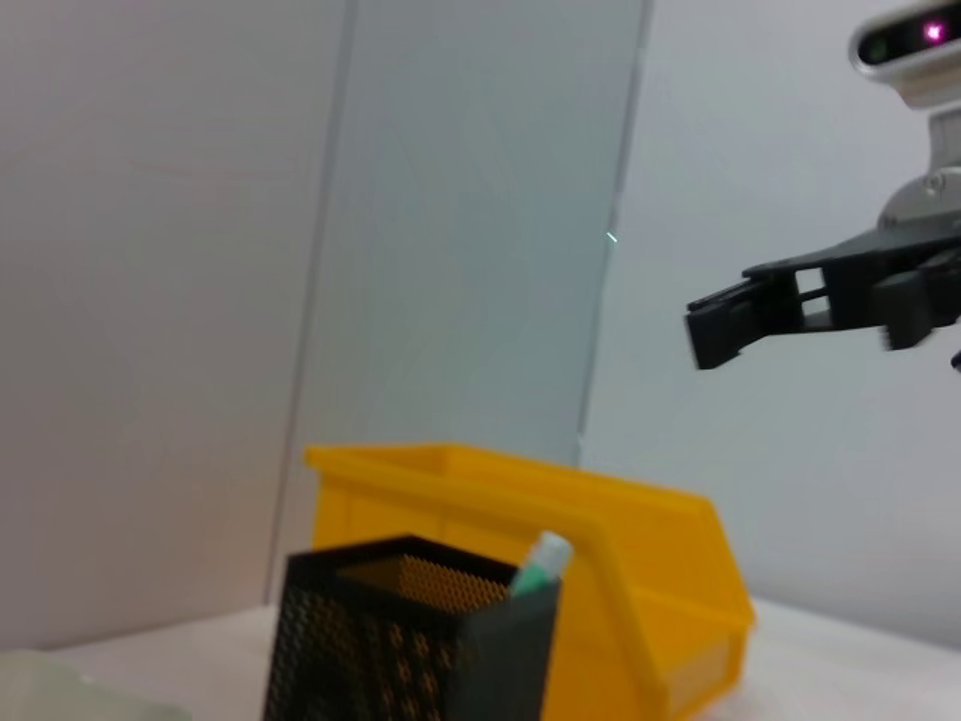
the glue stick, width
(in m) 0.014 m
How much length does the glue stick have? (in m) 0.022 m
